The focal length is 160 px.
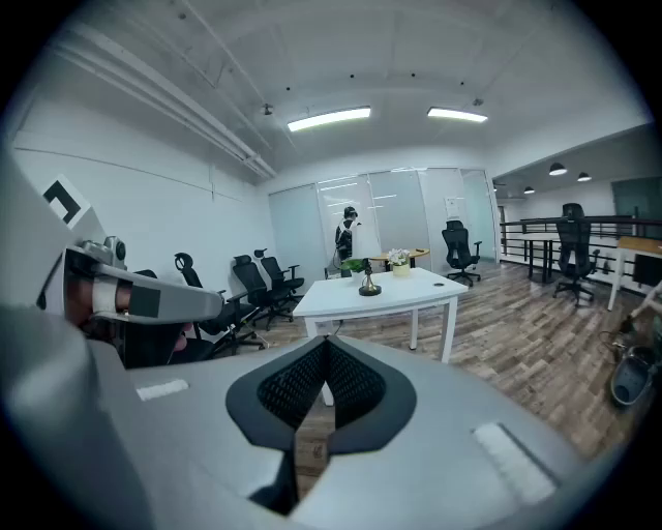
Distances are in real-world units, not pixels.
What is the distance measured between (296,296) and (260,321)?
2.905 feet

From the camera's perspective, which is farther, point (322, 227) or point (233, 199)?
point (322, 227)

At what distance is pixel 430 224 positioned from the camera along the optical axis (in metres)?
2.680

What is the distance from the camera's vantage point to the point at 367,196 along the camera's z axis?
2.765 metres

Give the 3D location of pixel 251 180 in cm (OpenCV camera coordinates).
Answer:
(-158.9, -165.7, 276.0)

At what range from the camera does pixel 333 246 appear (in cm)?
297.9

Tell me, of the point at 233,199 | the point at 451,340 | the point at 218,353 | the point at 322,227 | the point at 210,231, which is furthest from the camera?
the point at 322,227

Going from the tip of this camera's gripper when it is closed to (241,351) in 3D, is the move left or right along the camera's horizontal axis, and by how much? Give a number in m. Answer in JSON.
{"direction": "left", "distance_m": 0.978}

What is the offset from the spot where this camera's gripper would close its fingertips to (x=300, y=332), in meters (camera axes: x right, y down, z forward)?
(-0.357, 0.805, 1.685)

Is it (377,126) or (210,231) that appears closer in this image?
(210,231)

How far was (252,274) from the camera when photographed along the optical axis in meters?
2.279

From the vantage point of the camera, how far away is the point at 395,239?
279.7cm

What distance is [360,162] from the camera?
2679mm

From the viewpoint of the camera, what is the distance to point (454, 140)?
7.554ft

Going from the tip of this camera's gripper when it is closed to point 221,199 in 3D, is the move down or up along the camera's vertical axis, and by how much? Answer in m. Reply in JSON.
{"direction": "up", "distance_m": 1.009}

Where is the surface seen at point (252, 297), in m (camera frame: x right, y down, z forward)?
(-1.044, 0.475, 1.955)

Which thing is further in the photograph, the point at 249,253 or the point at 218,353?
the point at 249,253

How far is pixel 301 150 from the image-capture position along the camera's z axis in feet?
9.045

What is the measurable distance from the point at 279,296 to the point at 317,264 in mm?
1191

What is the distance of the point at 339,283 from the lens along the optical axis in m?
1.096

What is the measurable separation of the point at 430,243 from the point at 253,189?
3.672m

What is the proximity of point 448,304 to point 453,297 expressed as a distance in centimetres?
4.7

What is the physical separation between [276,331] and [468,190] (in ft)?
14.271

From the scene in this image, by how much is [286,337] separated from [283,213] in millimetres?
2332

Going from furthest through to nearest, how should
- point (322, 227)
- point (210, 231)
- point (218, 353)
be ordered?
1. point (322, 227)
2. point (210, 231)
3. point (218, 353)

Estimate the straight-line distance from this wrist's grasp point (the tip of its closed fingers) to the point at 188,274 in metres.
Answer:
1.541

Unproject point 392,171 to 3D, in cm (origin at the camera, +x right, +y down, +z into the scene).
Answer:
(119.1, -174.8, 263.4)
